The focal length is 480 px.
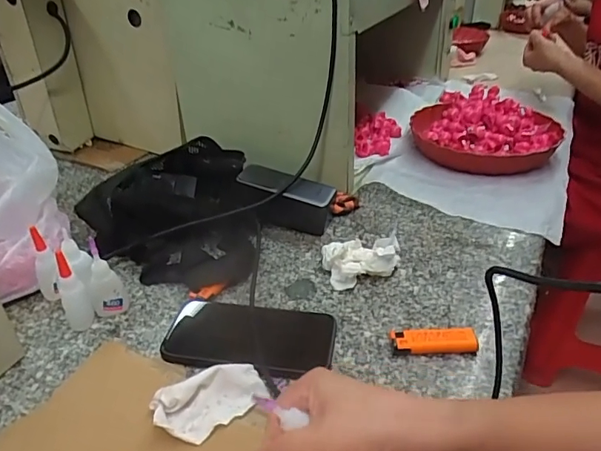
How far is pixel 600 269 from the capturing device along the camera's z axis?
1.136 m

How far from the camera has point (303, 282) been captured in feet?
1.819

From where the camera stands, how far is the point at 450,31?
1137 millimetres

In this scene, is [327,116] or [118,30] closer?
[327,116]

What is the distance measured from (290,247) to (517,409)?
1.146 feet

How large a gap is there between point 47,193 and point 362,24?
476mm

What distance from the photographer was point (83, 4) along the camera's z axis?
30.89 inches

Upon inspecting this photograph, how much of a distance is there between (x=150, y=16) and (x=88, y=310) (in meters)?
0.478

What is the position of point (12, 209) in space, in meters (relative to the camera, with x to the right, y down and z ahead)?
(-0.350, -0.019, 0.578)

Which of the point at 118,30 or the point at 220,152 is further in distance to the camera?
the point at 118,30

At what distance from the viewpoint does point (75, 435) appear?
38.9cm

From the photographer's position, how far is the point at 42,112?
0.836 meters

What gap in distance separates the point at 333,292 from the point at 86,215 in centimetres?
31.7

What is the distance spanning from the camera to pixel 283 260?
0.591m

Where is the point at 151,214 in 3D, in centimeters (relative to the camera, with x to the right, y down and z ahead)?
(-17.6, -1.4, 56.3)

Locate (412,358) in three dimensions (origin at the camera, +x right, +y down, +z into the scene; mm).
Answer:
(106, 126, 451)

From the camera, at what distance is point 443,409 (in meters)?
0.309

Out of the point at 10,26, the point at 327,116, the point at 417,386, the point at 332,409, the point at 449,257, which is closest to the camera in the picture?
the point at 332,409

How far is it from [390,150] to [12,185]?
563mm

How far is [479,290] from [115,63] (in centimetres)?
69.2

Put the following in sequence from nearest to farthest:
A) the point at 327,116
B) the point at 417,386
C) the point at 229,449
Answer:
the point at 229,449 < the point at 417,386 < the point at 327,116

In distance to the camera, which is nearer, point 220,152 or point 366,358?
point 366,358

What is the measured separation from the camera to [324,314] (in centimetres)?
50.2
